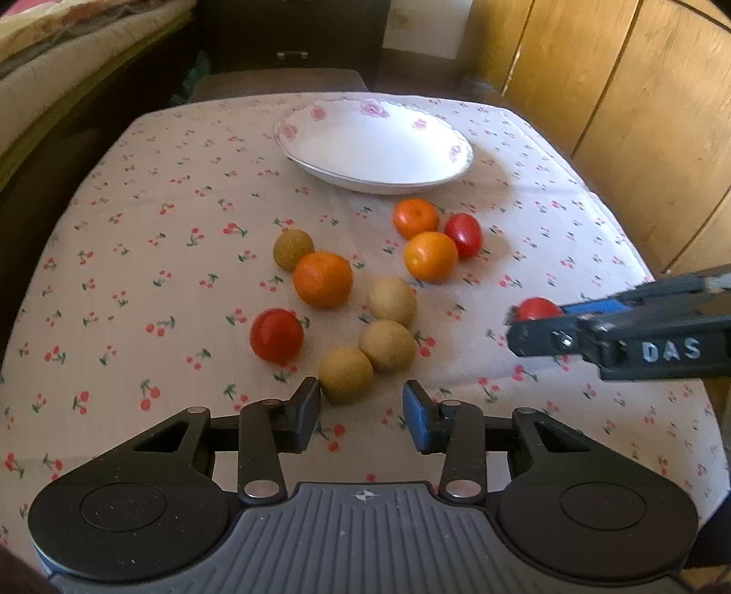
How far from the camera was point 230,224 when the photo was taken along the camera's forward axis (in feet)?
0.773

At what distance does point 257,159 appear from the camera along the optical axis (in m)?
0.291

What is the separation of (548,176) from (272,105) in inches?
14.01

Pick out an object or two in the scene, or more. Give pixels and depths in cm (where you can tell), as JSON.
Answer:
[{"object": "tan longan", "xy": [345, 374], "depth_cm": 16.2}, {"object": "wooden cupboard", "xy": [640, 114]}]

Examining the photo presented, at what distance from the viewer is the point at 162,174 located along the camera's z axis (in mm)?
264

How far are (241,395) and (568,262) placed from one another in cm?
28.2

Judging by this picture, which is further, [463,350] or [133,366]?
[463,350]

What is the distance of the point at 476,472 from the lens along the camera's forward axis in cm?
6.3

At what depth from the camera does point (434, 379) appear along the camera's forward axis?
189mm

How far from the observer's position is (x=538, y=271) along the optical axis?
0.255 meters

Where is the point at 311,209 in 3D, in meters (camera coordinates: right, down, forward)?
(-0.040, -0.079, 0.257)

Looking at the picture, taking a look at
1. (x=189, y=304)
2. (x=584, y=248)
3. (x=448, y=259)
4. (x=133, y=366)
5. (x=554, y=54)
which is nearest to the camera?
(x=133, y=366)

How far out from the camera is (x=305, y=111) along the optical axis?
308mm

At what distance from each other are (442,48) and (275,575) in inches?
64.86

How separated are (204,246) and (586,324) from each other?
9.18 inches

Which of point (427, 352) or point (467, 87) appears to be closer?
point (427, 352)

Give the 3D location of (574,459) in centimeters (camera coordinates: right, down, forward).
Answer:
(4.7, 3.3, 6.1)

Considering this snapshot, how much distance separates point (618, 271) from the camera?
275mm
